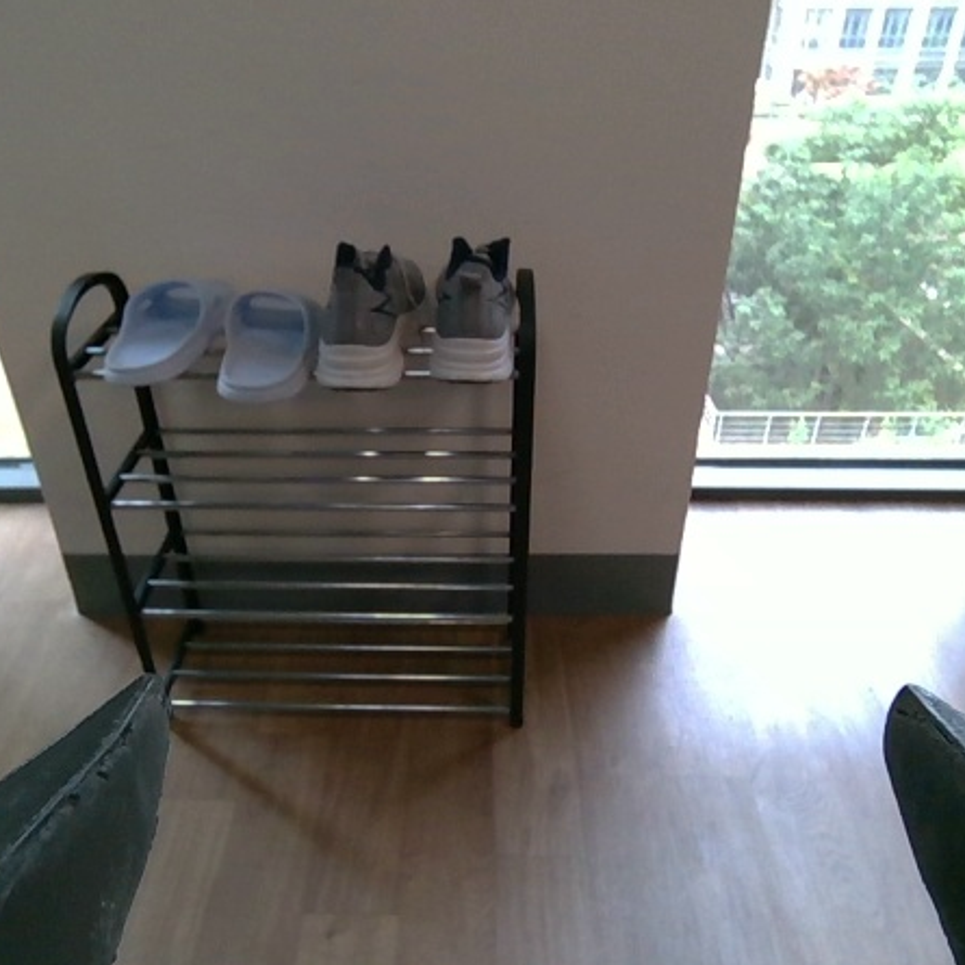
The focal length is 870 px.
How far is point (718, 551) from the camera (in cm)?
143.3
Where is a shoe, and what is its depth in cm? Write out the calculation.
Pixel: (473, 341)
Edges: (470, 379), (477, 247)
Apparent span = sqrt((477 - 470)**2 + (379 - 247)**2) = 132 px
Actual span ~ 13.0 cm
Depth = focal length * actual span / apparent span = 870 * 13.0 / 132 = 85.7 cm
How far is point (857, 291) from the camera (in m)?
1.498
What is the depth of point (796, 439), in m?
1.663
